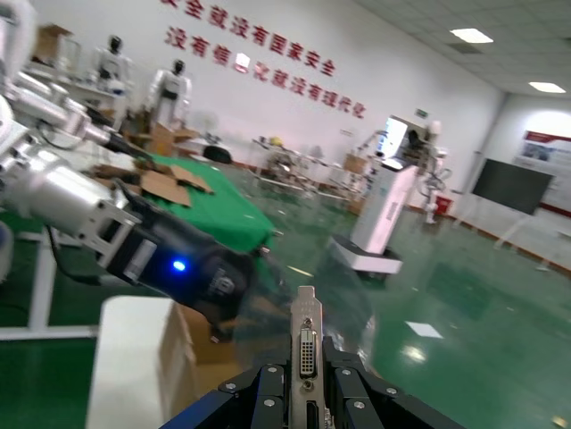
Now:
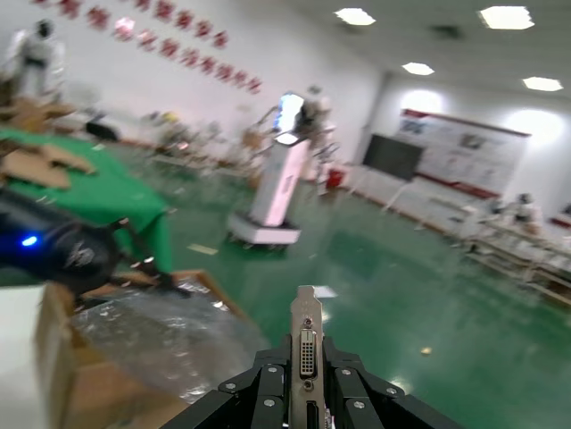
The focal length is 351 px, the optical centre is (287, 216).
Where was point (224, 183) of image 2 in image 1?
[323, 206]
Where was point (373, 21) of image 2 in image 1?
[491, 40]
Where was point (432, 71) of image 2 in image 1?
[562, 90]
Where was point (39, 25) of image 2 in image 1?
[175, 63]
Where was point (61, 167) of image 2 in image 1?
[184, 186]
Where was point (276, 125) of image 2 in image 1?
[379, 150]
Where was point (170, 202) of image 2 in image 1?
[273, 222]
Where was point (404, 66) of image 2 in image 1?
[530, 84]
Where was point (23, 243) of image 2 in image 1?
[173, 268]
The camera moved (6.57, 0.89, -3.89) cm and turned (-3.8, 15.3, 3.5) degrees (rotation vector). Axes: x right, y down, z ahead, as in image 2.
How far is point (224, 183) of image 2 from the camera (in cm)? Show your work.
Same point in image 1: (323, 206)
Lens distortion: small
With the camera's turn undone = (323, 206) rotated by (3.8, -15.3, -3.5) degrees = (227, 183)
Shift in x = 227 - 224 = 3 px, too small to triangulate
Depth by eye ~ 607.8 cm
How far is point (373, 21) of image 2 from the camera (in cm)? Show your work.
Same point in image 1: (491, 40)
Lens distortion: small
With the camera's turn undone = (491, 40) rotated by (3.8, -15.3, -3.5) degrees = (374, 22)
Shift in x = 374 - 373 = 1 px, too small to triangulate
Depth by eye ~ 639.0 cm
